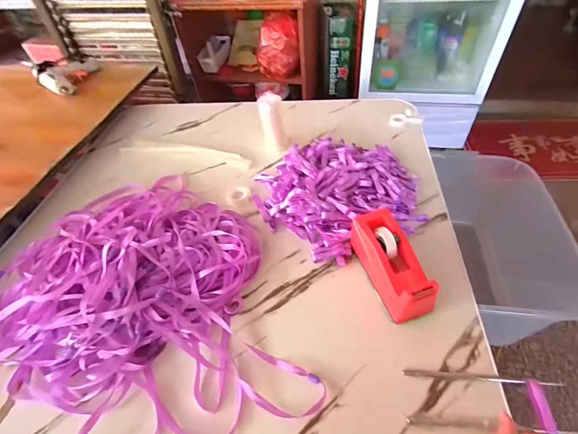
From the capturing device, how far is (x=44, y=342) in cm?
39.8

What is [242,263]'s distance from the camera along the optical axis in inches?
17.26

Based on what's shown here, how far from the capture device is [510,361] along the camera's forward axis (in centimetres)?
99.9

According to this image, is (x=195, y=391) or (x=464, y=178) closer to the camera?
(x=195, y=391)

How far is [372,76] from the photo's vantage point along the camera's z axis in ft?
4.958

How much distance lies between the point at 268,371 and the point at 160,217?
0.315 m

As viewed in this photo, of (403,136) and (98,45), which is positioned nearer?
(403,136)

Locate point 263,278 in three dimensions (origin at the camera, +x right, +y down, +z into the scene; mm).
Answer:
(-38, 97, 456)

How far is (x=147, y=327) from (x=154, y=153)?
1.168 feet

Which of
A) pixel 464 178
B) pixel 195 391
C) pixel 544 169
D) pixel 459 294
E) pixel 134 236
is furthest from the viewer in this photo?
pixel 544 169

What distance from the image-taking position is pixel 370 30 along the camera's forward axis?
1382 mm

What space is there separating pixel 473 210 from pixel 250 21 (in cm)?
176.7

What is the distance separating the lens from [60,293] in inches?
15.64

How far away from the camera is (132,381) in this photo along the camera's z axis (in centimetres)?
37.1

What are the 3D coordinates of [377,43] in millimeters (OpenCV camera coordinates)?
(450, -866, 1500)

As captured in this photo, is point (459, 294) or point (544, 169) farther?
point (544, 169)

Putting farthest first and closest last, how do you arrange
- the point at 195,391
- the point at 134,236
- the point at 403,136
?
the point at 403,136 → the point at 134,236 → the point at 195,391

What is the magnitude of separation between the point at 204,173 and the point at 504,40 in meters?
1.449

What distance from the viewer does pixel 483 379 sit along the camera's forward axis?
335 millimetres

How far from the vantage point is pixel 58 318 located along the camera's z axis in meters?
0.387

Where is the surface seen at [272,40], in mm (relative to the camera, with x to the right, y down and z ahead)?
(-75, -850, 1472)

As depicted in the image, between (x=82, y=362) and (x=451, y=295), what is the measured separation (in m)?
0.495

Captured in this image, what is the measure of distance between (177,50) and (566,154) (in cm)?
234.3
